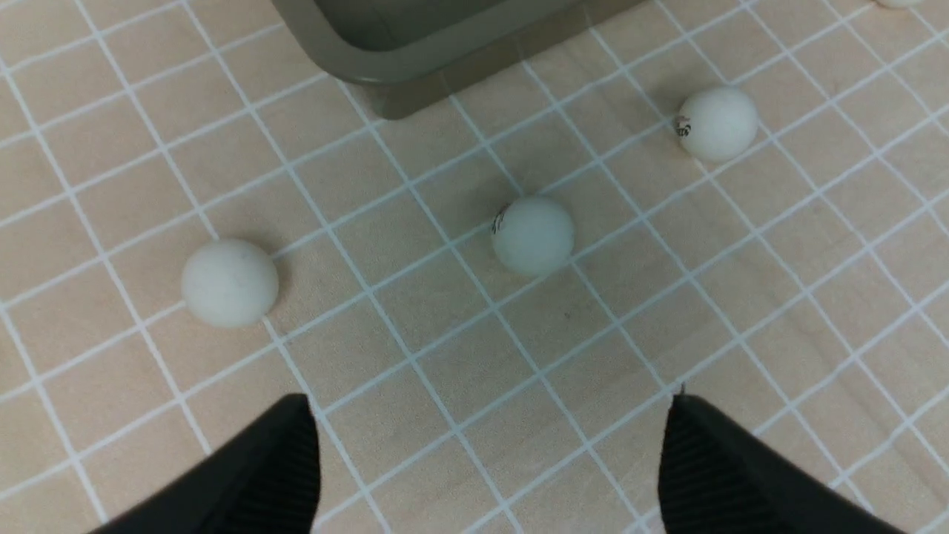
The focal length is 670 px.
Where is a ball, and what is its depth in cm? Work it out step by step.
Pixel: (228, 277)
Edges: (230, 239), (230, 327)
Size in pixels = 327 − 239 = 88 px
True size ≈ 3.8 cm
Distance from the camera = focal length × true size / size in pixels = 670 × 3.8 / 88 = 28.9 cm
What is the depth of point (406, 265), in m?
0.330
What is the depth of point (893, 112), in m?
0.393
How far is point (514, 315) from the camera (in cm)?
32.7
